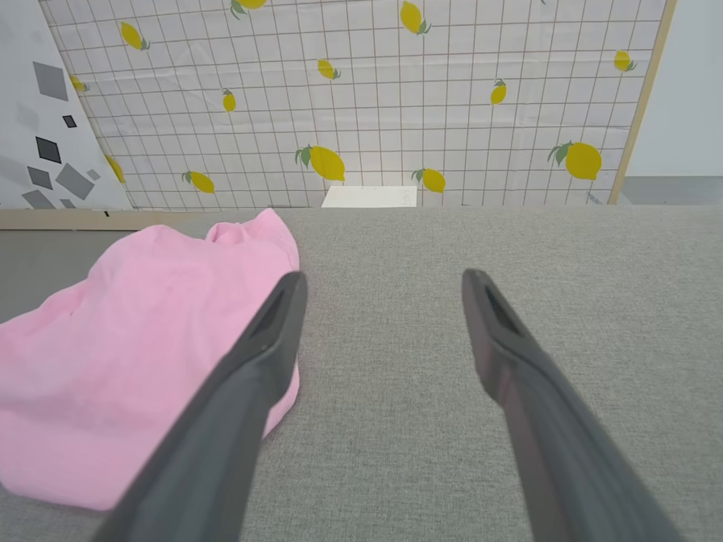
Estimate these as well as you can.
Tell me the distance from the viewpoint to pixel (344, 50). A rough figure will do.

78 cm.

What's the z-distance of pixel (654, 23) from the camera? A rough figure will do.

68 cm.

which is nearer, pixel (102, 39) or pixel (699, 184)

Pixel (102, 39).

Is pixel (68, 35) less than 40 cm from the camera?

No.

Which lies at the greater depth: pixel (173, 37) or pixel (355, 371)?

Pixel (173, 37).

